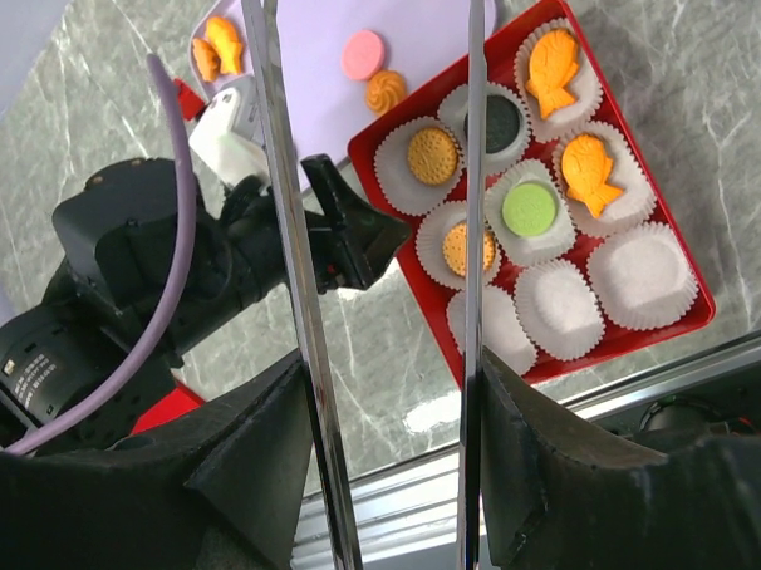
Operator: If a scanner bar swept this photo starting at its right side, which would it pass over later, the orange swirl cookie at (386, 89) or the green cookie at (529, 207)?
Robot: the orange swirl cookie
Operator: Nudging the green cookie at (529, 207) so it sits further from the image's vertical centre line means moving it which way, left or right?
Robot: right
